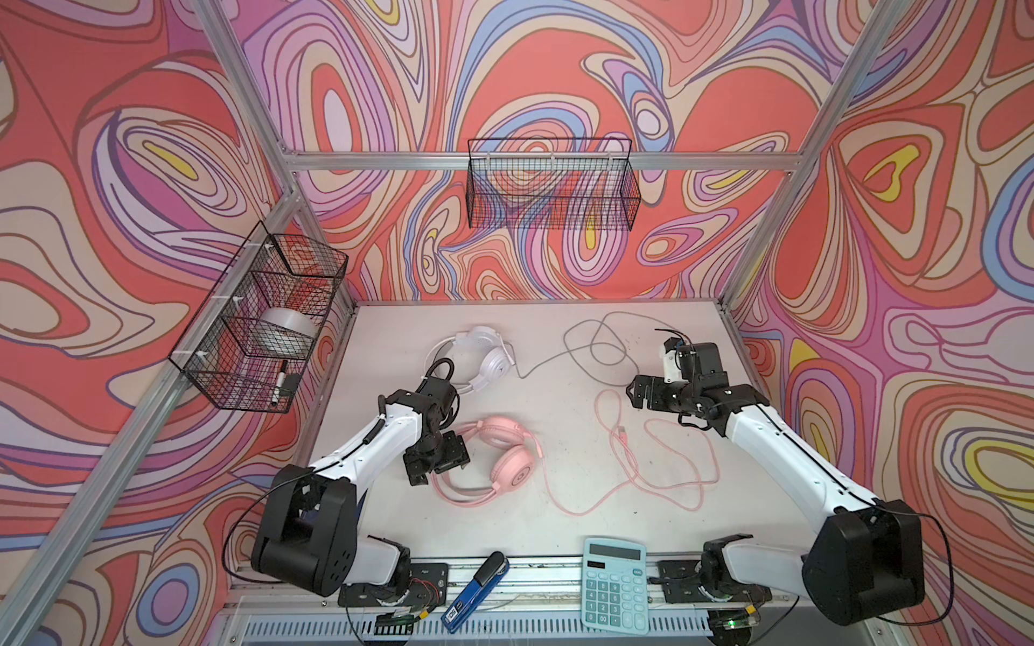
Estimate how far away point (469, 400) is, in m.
1.006
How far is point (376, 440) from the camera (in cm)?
53.1
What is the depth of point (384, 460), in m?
0.537
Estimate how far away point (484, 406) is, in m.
1.015
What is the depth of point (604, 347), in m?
1.131
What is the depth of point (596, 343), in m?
1.141
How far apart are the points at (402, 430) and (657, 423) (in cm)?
65.4
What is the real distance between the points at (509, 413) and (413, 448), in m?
0.326
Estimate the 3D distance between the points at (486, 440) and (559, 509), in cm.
21.9
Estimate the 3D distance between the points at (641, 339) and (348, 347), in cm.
84.8
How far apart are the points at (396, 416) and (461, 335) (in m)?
0.513
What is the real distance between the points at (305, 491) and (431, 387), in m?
0.291
